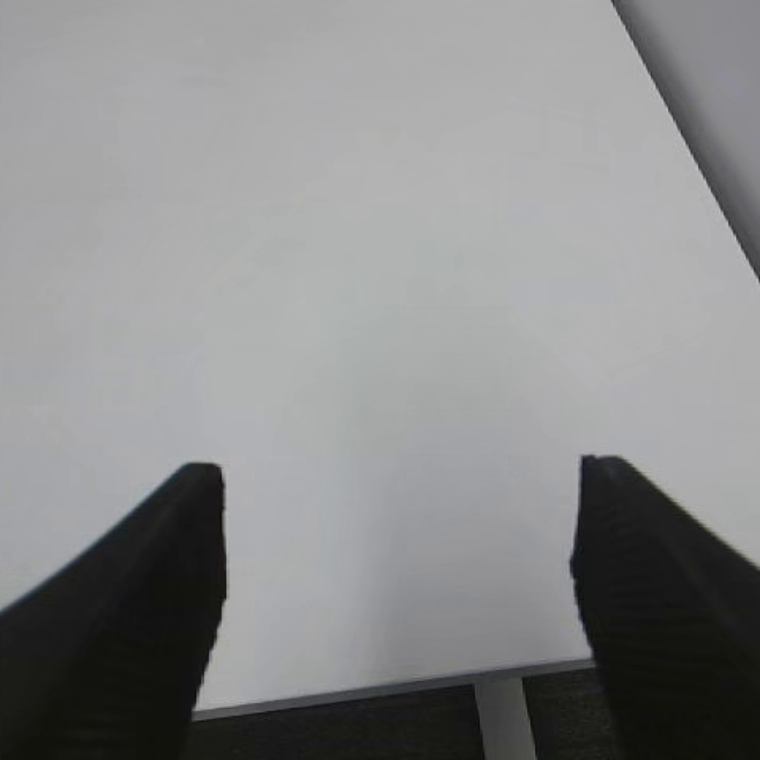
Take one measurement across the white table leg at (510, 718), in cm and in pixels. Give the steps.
Real size ~ 5.9 cm
Edge pixels: (481, 724), (527, 716)
Size in the image = sqrt((527 - 481)**2 + (724 - 716)**2) = 47 px
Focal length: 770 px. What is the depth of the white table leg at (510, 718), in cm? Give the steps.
Distance = focal length * real size / size in the image = 770 * 5.9 / 47 = 96.7 cm
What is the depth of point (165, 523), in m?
0.096
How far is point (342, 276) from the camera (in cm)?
45.2
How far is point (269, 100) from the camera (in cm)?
54.7
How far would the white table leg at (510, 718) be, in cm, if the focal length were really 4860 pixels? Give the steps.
Distance = focal length * real size / size in the image = 4860 * 5.9 / 47 = 610.1 cm
